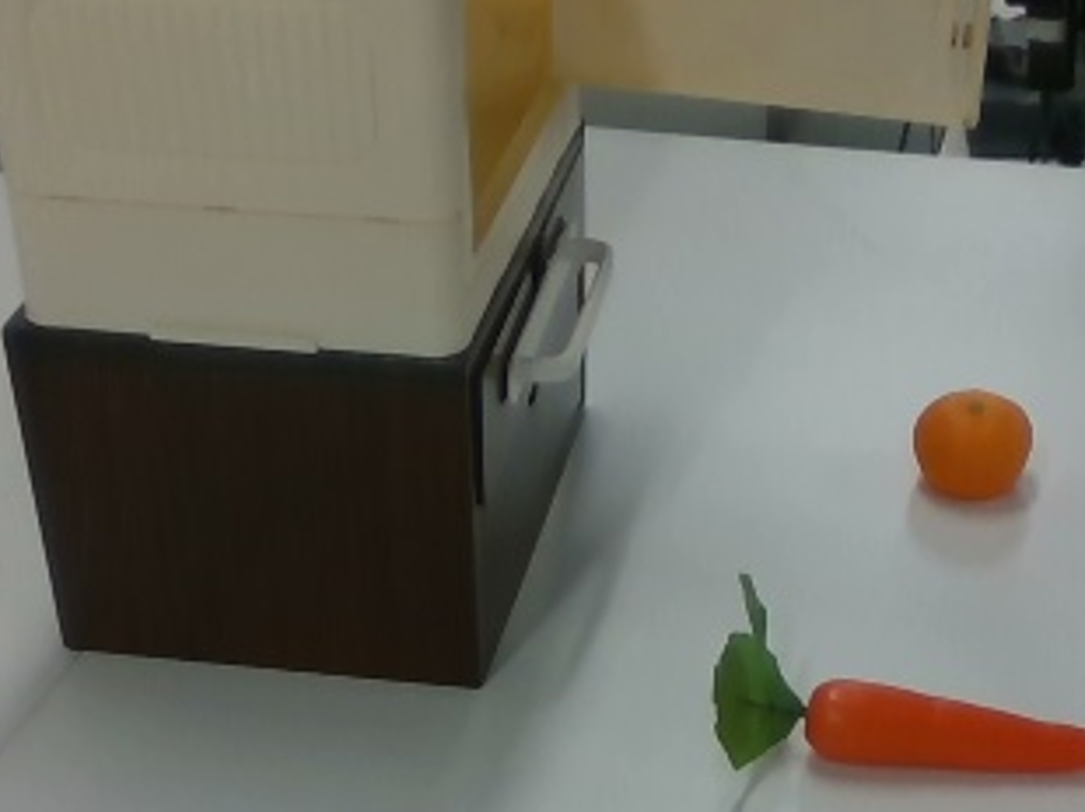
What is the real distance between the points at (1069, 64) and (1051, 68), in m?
0.009
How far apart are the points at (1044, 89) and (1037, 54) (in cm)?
2.0
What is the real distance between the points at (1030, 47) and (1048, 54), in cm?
0.9
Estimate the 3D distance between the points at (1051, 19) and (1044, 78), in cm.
2.9
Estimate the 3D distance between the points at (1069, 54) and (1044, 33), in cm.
1.5
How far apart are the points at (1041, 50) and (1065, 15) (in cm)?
1.9
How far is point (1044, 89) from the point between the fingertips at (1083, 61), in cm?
4.8
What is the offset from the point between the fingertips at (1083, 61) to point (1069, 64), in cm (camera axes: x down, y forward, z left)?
1.5, -4.5, 1.9
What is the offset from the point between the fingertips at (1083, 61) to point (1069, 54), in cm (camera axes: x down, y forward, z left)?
1.1, -4.8, 2.0
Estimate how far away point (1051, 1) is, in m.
0.983
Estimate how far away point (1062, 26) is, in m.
1.010
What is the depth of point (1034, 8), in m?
0.993
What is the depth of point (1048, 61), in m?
1.017
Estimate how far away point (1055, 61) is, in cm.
101.5
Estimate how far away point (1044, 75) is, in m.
1.022
